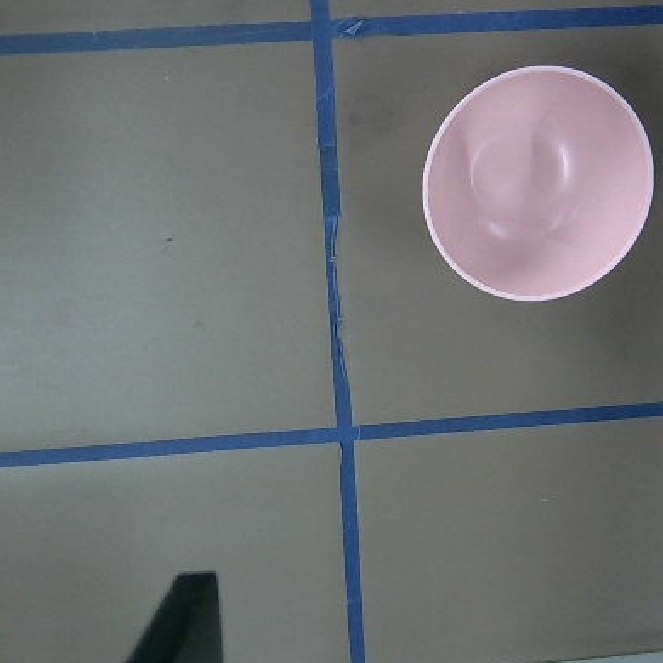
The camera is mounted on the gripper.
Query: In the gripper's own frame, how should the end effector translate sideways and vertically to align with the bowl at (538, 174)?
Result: right by 0.066 metres; up by 0.101 metres
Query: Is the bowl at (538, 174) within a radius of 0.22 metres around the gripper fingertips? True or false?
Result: false
